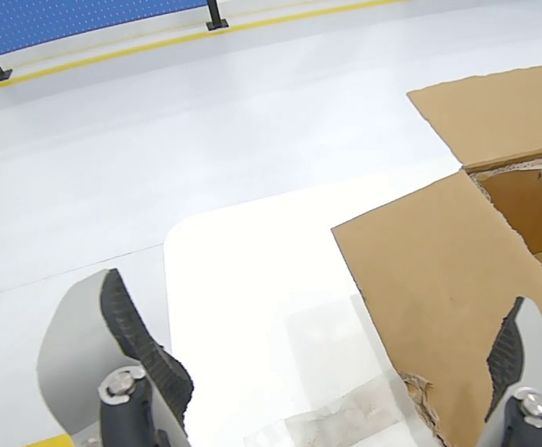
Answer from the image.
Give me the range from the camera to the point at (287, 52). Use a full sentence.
The distance from the camera to the point at (287, 52) is 230 cm.
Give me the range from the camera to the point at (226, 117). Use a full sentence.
The distance from the camera to the point at (226, 117) is 192 cm.
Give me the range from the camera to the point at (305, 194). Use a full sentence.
The distance from the camera to the point at (305, 194) is 54 cm.
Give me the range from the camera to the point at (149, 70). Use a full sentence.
The distance from the camera to the point at (149, 70) is 236 cm.
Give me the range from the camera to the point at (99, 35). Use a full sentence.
The distance from the camera to the point at (99, 35) is 262 cm.
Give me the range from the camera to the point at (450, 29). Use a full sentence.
The distance from the camera to the point at (450, 29) is 230 cm.
